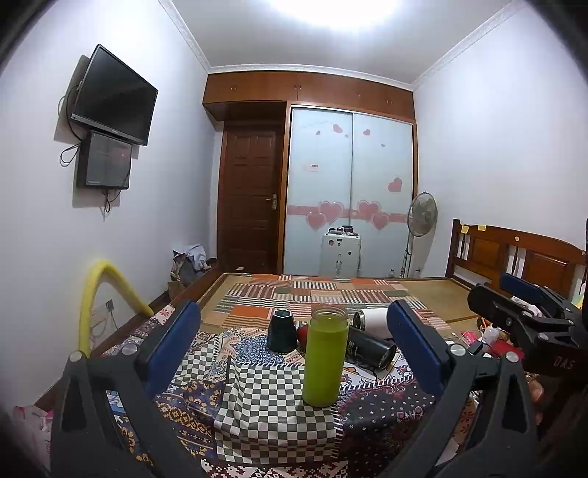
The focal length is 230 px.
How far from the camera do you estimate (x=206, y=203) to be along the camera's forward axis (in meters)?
2.808

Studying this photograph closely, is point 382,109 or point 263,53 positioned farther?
point 382,109

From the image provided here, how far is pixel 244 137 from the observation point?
9.376ft

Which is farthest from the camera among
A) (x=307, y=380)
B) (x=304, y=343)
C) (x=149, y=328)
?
(x=149, y=328)

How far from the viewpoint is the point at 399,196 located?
2.371 meters

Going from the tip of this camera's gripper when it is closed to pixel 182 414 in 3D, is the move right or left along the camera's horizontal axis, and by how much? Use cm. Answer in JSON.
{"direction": "left", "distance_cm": 16.8}

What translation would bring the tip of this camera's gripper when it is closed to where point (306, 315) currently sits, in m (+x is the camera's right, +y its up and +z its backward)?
(0.060, -0.344, -0.912)

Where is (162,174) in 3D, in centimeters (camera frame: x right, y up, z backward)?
(-111.1, 52.2, -162.8)

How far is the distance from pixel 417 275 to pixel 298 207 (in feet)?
5.063

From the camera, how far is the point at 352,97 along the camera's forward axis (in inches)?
86.35

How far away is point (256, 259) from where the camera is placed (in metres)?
3.059

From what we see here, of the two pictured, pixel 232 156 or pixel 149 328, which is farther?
pixel 232 156

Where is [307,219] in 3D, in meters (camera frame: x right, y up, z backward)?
(0.140, 0.185, -2.425)

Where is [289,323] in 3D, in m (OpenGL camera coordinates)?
(-0.011, -0.196, -0.481)

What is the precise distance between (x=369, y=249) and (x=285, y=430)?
236.9 cm

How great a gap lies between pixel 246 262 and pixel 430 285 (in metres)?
2.340

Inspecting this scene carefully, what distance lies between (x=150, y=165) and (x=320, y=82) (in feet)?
6.635

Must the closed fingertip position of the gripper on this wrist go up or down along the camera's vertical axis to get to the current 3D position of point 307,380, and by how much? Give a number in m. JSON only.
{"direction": "down", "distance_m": 0.191}

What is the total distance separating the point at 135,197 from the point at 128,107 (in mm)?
626

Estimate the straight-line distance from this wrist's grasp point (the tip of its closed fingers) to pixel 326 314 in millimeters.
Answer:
203

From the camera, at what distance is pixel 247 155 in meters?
2.889

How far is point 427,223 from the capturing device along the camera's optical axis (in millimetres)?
1891

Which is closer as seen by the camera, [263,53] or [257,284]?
[257,284]

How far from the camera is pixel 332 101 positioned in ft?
7.223

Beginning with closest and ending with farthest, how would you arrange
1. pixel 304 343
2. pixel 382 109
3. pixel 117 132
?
1. pixel 304 343
2. pixel 117 132
3. pixel 382 109

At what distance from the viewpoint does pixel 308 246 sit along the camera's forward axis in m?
2.459

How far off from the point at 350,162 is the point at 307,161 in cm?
47.0
